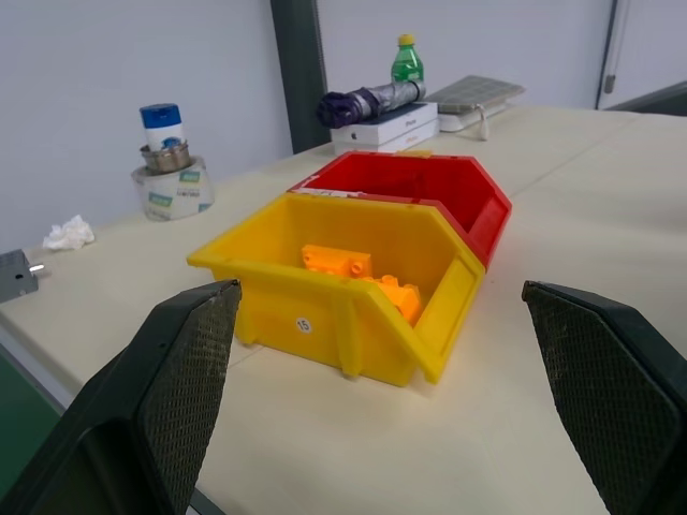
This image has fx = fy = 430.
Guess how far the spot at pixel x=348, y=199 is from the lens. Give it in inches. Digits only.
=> 13.3
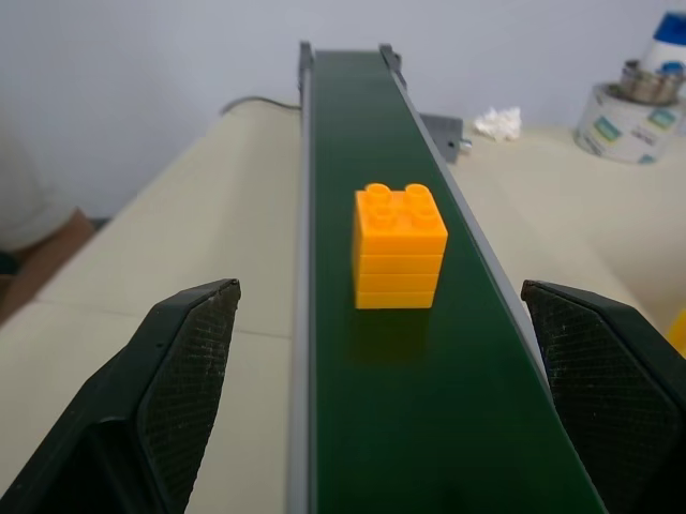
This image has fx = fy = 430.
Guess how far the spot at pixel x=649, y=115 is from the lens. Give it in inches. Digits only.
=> 17.0
